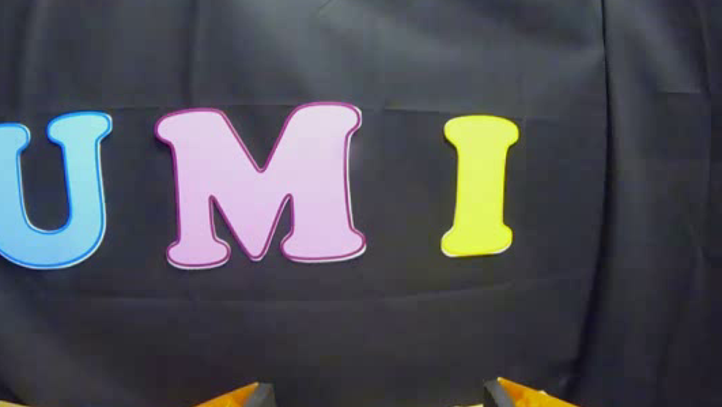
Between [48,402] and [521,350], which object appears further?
[521,350]

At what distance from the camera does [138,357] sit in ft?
2.341

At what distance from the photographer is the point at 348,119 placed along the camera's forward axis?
2.454ft

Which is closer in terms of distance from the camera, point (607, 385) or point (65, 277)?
point (65, 277)

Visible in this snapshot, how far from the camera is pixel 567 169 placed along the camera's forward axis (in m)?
0.912

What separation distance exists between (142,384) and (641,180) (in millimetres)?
1165

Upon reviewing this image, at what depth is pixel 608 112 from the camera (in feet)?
3.025

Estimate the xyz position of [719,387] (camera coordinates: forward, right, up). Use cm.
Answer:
(61.6, 74.2, -43.6)

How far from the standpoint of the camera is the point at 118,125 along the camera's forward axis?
661 mm

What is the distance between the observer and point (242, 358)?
771 millimetres

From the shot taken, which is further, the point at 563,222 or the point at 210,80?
the point at 563,222

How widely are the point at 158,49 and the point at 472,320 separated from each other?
852 millimetres

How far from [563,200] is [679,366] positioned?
0.519 metres

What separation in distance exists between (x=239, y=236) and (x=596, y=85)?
869mm

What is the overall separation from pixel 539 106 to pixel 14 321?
46.10 inches

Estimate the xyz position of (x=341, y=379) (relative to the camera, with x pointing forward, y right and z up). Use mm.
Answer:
(824, -40, -400)

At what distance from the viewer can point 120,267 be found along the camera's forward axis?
2.257 ft

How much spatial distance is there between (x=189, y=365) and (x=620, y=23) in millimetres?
1280

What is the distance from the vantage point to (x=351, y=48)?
742 millimetres

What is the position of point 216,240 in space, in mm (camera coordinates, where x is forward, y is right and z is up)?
(718, -242, -70)

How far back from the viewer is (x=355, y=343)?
2.697 ft
